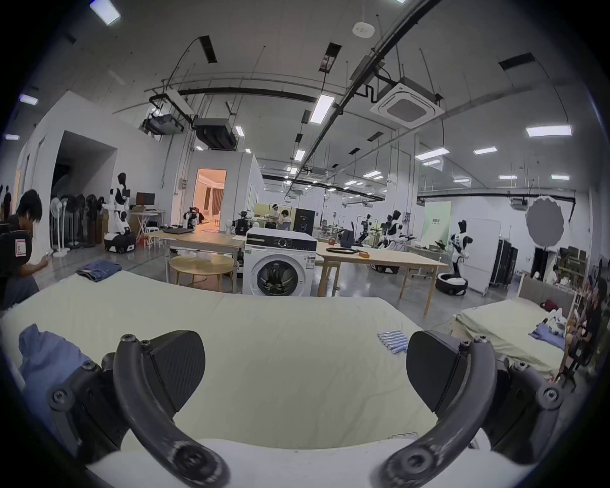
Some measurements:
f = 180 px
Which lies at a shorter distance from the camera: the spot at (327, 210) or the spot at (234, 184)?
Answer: The spot at (234, 184).
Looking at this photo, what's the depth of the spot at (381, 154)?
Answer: Around 7.23 m.
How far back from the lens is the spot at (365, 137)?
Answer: Around 7.23 m.
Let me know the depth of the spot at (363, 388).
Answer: Around 0.40 m.
